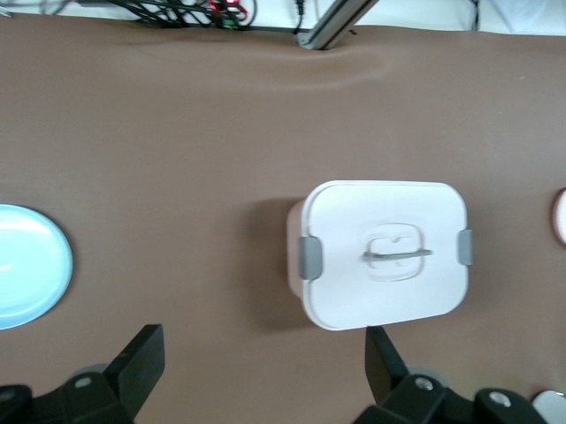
<question>After a 100 cm push forward along its pointing axis, is the end effector still shy of the box at (382, 253)?</question>
<answer>nope</answer>
<question>From the jaws, how far left or right is the box at (382, 253)? Use a full sentence.</question>
<answer>The sideways correction needed to align the end effector with the box at (382, 253) is 16.9 cm right.</answer>
